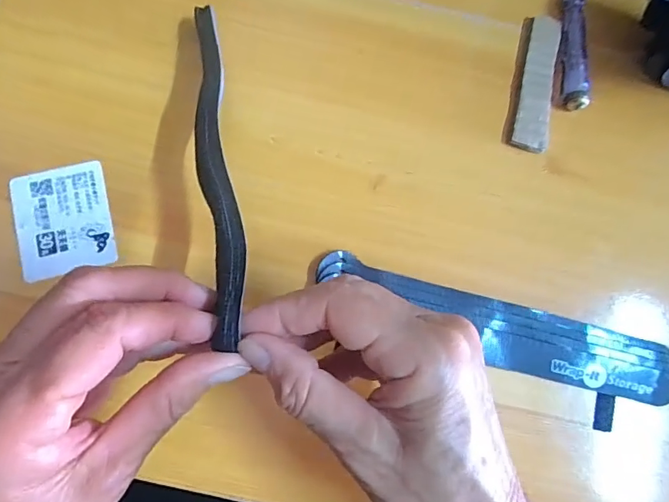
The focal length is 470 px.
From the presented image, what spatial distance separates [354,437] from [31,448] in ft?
0.320

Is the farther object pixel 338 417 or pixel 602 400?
pixel 602 400

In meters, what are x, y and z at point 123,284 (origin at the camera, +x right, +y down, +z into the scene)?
(-0.076, 0.012, 0.169)

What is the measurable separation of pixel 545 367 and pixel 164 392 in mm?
192

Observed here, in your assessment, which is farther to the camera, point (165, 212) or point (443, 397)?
point (165, 212)

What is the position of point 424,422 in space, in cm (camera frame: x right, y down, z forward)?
(2.9, 5.5, 15.0)

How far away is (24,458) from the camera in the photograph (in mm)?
139

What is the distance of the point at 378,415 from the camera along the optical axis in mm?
162

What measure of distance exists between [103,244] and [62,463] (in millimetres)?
137

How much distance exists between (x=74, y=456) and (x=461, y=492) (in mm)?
125

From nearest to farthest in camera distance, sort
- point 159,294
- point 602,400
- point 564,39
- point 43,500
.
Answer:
point 43,500, point 159,294, point 602,400, point 564,39

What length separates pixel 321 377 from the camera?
0.168 m

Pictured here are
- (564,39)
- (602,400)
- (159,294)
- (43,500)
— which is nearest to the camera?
(43,500)

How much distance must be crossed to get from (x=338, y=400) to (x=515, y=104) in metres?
0.207

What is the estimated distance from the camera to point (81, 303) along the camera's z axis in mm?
159

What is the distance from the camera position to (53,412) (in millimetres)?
142

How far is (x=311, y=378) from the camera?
0.548 ft

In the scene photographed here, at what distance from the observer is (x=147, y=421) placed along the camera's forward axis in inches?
6.59

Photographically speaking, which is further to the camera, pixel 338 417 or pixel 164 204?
pixel 164 204

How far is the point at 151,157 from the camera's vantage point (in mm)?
269

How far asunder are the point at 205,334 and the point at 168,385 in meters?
0.022

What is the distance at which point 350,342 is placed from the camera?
0.164m

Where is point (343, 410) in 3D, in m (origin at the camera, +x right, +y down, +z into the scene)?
(0.003, 0.055, 0.162)
